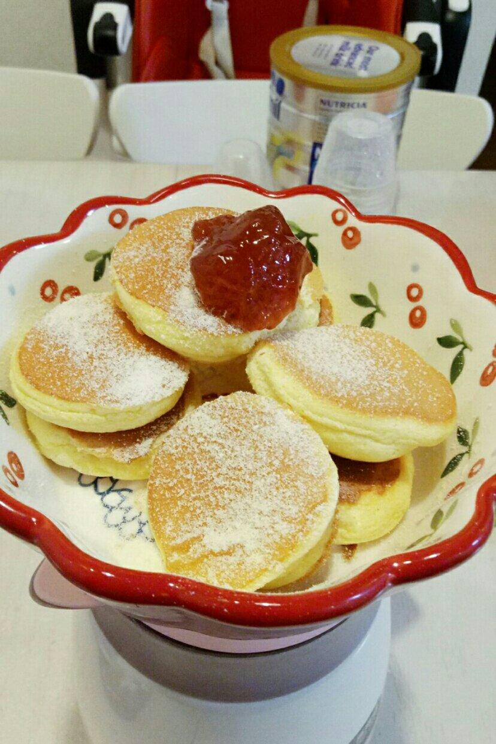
<question>Does the plastic formula tin measure less than 7.3cm from side to side?</question>
<answer>nope</answer>
<question>Can u tell how long the tin lid is
In cm, please. A rough figure will do.</question>
<answer>I make the tin lid about 11cm.</answer>
<question>open gripper how much for the clear plastic cup at <360, 160>, in cm? A rough figure will do.</question>
<answer>Roughly 7cm.</answer>
<question>What distance separates the clear plastic cup at <360, 160> from the camera, in cm? A rough figure will do.</question>
<answer>It's 66cm away.</answer>
<question>In this picture, how far from the camera is the tin lid, in cm? A rough figure will do.</question>
<answer>The tin lid sits about 69cm away.</answer>
